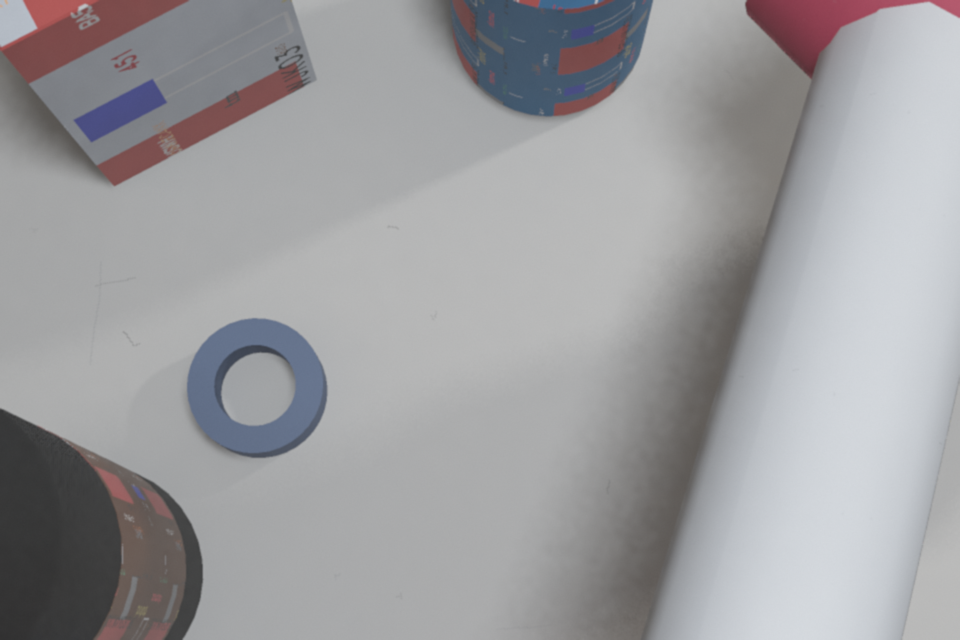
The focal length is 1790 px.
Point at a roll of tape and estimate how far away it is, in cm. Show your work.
Location: (236, 348)
Edge pixels: (208, 338), (307, 437)
Size in pixels = sqrt((307 - 208)^2 + (437 - 338)^2) = 140 px
True size ≈ 5.5 cm
Distance from the camera = focal length * true size / size in pixels = 1790 * 5.5 / 140 = 70.3 cm
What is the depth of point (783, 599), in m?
0.393
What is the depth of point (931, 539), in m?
0.704
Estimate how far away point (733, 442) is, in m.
0.425
